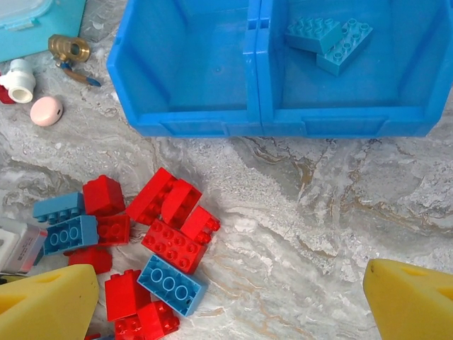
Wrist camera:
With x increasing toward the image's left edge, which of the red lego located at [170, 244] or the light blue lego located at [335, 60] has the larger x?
the red lego
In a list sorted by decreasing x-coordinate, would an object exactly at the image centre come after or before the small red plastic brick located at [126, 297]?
before
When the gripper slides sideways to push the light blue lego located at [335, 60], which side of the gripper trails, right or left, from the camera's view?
left
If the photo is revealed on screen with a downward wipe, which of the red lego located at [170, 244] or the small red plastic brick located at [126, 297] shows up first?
the red lego
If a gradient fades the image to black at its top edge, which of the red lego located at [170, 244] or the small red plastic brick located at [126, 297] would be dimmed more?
the red lego
